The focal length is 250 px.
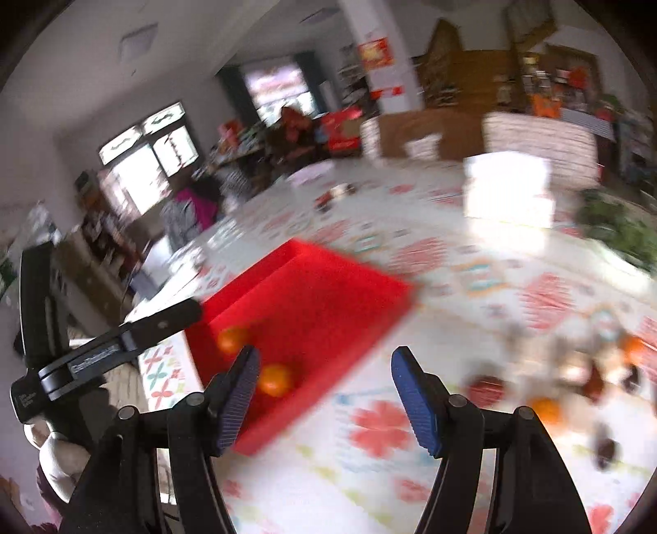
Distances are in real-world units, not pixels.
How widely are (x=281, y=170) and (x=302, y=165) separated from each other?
33.5cm

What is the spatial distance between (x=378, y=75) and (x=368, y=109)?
458 millimetres

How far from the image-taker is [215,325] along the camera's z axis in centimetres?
35.0

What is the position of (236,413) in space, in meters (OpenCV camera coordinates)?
(-0.033, 0.049, 0.082)

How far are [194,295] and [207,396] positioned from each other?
428mm

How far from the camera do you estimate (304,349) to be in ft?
0.88

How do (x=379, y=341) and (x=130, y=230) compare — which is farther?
(x=130, y=230)

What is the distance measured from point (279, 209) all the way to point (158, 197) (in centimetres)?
468.0

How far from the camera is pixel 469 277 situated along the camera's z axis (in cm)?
26.6

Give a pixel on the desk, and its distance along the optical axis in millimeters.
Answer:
(370,473), 154 millimeters

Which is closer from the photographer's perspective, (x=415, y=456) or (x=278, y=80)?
(x=415, y=456)

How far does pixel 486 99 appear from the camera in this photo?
80.54 inches

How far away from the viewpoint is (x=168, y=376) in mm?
302

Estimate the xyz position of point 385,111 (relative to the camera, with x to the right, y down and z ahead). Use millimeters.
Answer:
(627, -1773, 2111)

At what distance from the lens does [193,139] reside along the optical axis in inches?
155.02

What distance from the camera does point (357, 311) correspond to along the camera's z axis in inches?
11.22

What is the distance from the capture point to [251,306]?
35.6 centimetres
